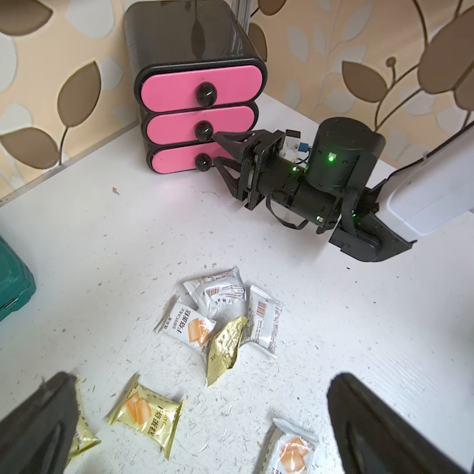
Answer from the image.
**What direction should the gripper shift laterally to get farther from the yellow packet near column 144, row 410?**
right

**With this view, which vertical direction should the gripper go to line up with the yellow packet near column 144, row 410?**
down

**The shiny round black ball knob near column 207, row 91 and the white packet near column 291, row 445: which one is farther from the gripper's fingertips?**
the shiny round black ball knob

